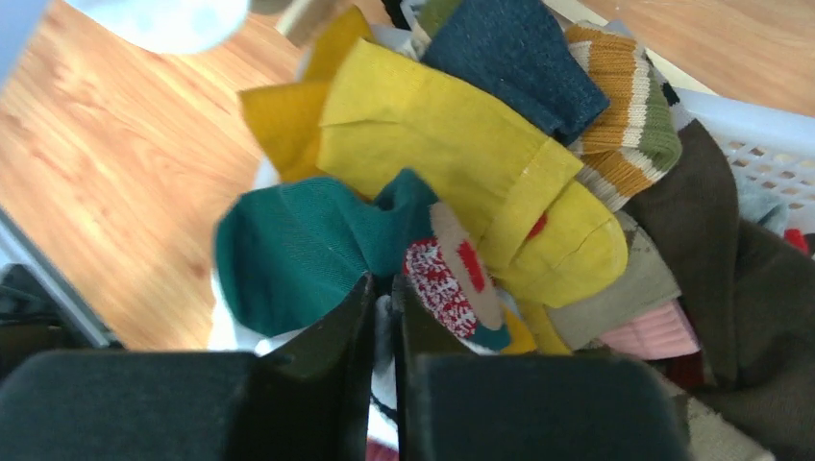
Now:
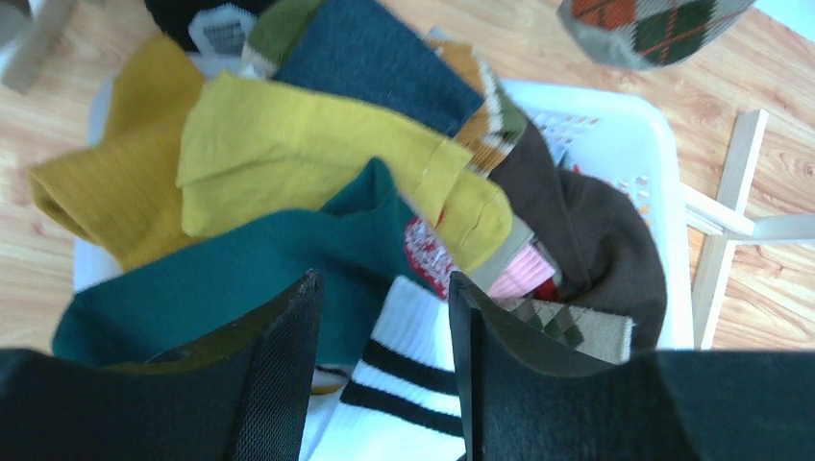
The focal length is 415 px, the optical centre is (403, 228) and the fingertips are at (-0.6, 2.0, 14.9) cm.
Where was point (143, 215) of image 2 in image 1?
[295, 144]
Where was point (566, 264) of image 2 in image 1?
[711, 346]
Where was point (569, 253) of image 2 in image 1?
[719, 333]
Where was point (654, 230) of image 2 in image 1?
out of view
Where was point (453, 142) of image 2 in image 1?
[561, 147]
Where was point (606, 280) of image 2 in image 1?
[757, 390]
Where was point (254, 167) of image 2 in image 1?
[371, 125]
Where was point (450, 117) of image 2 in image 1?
[556, 115]
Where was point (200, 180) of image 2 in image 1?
[332, 125]
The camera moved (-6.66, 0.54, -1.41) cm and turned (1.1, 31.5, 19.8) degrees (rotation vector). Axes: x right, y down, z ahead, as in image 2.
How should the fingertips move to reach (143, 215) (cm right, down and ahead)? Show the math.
In image 1: (295, 144)
Lens distortion: small
With the camera's turn undone = (295, 144) rotated by (-1.1, -31.5, -19.8) degrees = (-57, 229)
Parallax in x = -57 - 143 = -200 px
Pixels from centre = -57 - 403 = -460 px
Depth = (focal length * move right - pixels from centre * move ahead) / parallax = (415 * (-6.66) - (-460) * (-1.41)) / (-200) = (-2763.9 - 648.6) / (-200) = -3412.5 / (-200) = 17.1 cm
Right of the camera = (x - centre x) * depth / focal length = (143 - 403) * 17.1 / 415 = -10.7 cm
Down from the camera = (y - centre y) * depth / focal length = (215 - 228) * 17.1 / 415 = -0.5 cm
Offset = (right, down, depth) - fingertips = (-10.7, -0.5, 17.1) - (-0.6, 2.0, 14.9) = (-10.1, -2.5, 2.2) cm
Is that point where the fingertips would close? no
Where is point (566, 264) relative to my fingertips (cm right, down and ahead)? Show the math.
In image 1: (711, 346)
Lens distortion: small
With the camera's turn undone = (711, 346) rotated by (-1.1, -31.5, -19.8) degrees = (461, 275)
Parallax in x = 461 - 566 = -105 px
Pixels from centre = 461 - 403 = 58 px
Depth = (focal length * move right - pixels from centre * move ahead) / parallax = (415 * (-6.66) - 58 * (-1.41)) / (-105) = (-2763.9 - (-81.78)) / (-105) = -2682.12 / (-105) = 25.5 cm
Right of the camera = (x - centre x) * depth / focal length = (566 - 403) * 25.5 / 415 = 10.0 cm
Down from the camera = (y - centre y) * depth / focal length = (264 - 228) * 25.5 / 415 = 2.2 cm
Offset = (right, down, depth) - fingertips = (10.0, 2.2, 25.5) - (-0.6, 2.0, 14.9) = (10.6, 0.2, 10.6) cm
Is that point where the fingertips would close? no
